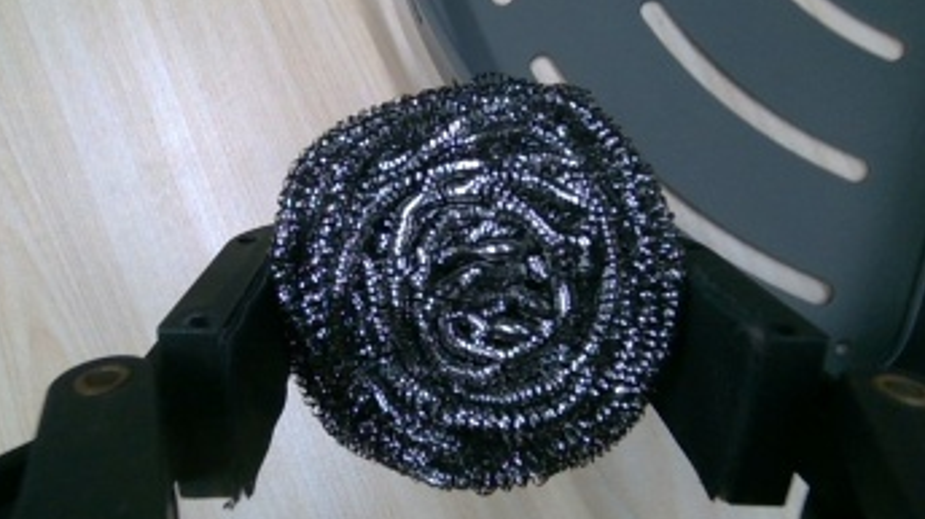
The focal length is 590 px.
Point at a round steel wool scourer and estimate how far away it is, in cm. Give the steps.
Position in the image: (479, 256)
Endpoints: (432, 89), (530, 481)
Size in pixels = √((530 − 432)² + (481 − 89)²) = 404 px
Actual size ≈ 4.7 cm
Distance = focal length × actual size / size in pixels = 590 × 4.7 / 404 = 6.9 cm
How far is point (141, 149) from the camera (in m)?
0.205
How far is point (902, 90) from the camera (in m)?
0.182
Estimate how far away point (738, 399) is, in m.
0.065
